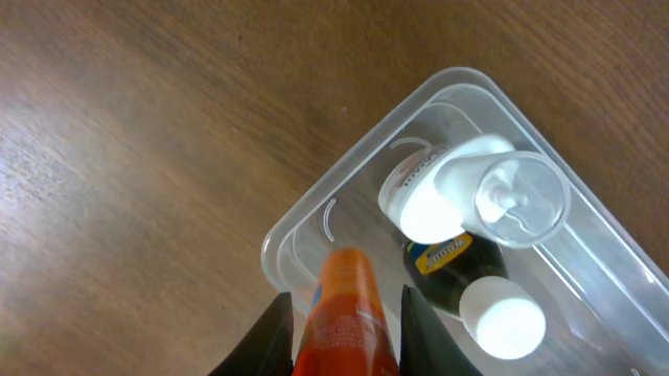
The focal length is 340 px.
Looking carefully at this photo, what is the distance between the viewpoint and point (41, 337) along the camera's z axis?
0.265 metres

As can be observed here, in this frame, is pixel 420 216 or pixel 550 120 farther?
pixel 550 120

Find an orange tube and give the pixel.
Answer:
(345, 307)

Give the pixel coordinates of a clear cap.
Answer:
(522, 198)

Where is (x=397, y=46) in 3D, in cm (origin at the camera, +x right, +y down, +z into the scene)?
(4.7, -10.0, 24.0)

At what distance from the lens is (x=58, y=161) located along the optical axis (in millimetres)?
250

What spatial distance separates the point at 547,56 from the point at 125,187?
1.058 feet

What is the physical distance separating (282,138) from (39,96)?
7.09 inches

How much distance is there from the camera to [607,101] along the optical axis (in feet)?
0.801

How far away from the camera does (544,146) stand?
5.81 inches

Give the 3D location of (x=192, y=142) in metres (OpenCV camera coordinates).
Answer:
(-0.102, -0.032, 0.248)

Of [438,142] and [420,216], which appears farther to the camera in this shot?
[438,142]

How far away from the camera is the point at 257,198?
25.3cm

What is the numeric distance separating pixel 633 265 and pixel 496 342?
0.081 metres

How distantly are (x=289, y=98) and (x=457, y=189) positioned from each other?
0.154 metres

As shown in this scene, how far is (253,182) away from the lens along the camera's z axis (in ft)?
0.825

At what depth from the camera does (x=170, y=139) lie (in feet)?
0.813

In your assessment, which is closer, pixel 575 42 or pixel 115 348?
pixel 575 42

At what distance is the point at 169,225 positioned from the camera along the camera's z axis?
0.255m
